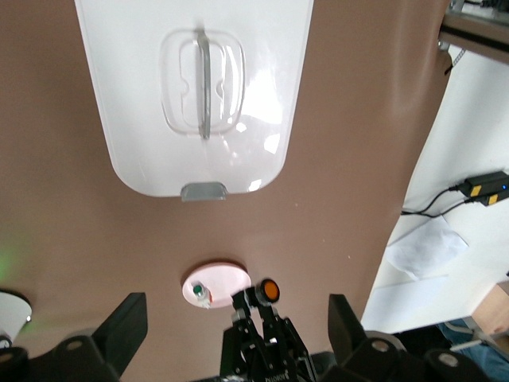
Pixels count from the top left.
the box lid at 144,128 in-plane end effector correction: left 5 in, up 5 in
the box lid at 144,128 forward distance from tips along the gripper's pointing direction: 9 in
